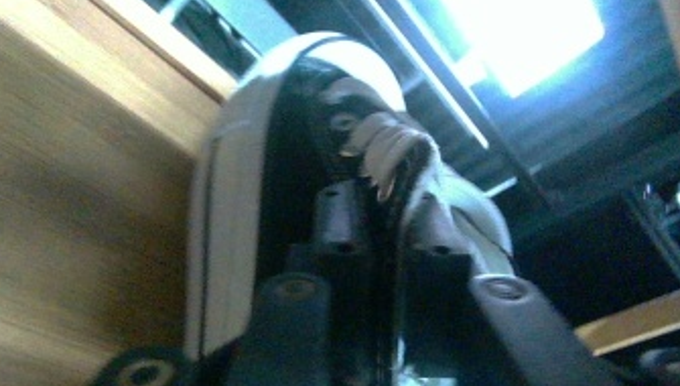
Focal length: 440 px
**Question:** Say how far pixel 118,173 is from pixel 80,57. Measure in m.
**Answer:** 0.045

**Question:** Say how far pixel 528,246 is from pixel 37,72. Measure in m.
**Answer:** 1.149

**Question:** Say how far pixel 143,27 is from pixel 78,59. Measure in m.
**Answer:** 0.039

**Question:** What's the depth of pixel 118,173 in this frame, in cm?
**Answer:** 13.6

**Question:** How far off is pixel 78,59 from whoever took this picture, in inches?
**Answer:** 5.7

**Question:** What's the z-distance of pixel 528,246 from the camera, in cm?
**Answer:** 111.6

